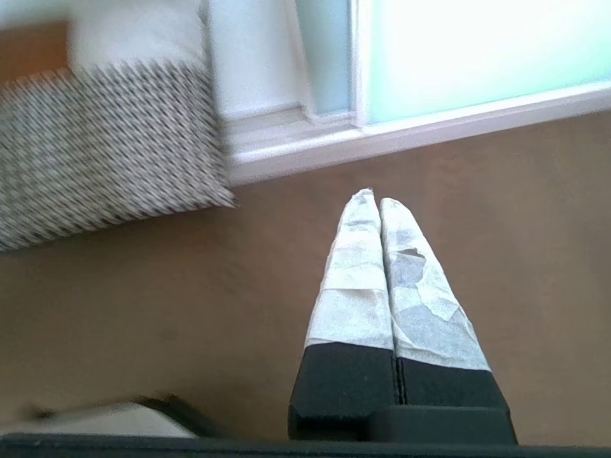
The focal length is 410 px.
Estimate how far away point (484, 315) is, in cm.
76.5
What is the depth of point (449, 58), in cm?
58.9
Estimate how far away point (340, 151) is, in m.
0.779
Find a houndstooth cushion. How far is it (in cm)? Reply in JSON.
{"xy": [100, 158], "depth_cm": 61.4}
